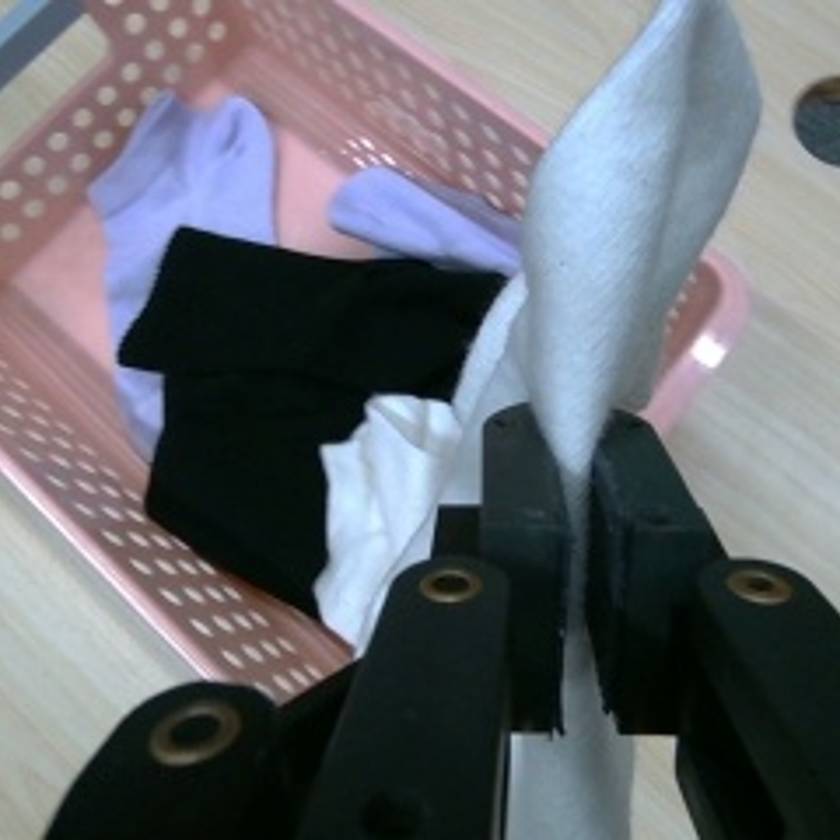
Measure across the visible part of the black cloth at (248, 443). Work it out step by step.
Actual size ≈ 13.5 cm
Opposite edges: (197, 546), (339, 261)
Size in the image = sqrt((339 - 197)^2 + (546 - 261)^2) = 318 px
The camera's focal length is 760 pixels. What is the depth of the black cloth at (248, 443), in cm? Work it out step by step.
Depth = focal length * actual size / size in the image = 760 * 13.5 / 318 = 32.3 cm
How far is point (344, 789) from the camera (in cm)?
4.6
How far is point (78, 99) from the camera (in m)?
0.329
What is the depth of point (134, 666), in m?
0.315
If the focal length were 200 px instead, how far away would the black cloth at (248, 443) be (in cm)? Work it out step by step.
Depth = focal length * actual size / size in the image = 200 * 13.5 / 318 = 8.5 cm
